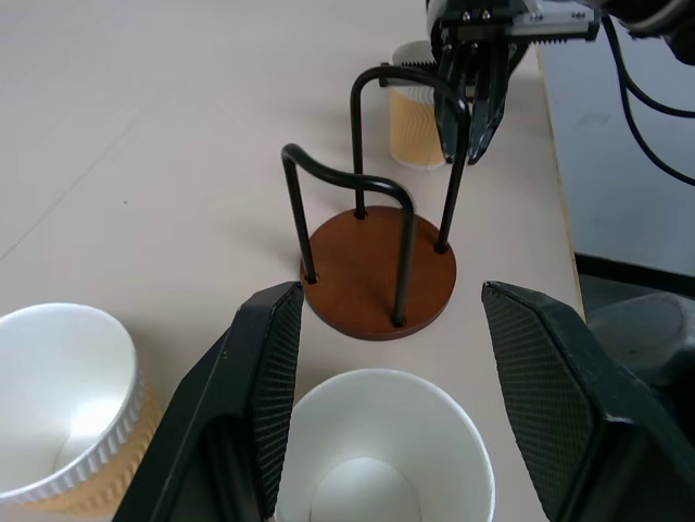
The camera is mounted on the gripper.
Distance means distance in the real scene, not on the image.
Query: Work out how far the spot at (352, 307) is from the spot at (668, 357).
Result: 31.0 centimetres
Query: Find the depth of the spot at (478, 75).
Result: 23.8 centimetres
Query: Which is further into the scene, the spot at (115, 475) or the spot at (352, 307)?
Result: the spot at (352, 307)
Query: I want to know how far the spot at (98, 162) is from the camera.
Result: 35.8 centimetres
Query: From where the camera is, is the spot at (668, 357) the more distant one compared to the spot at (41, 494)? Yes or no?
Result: yes
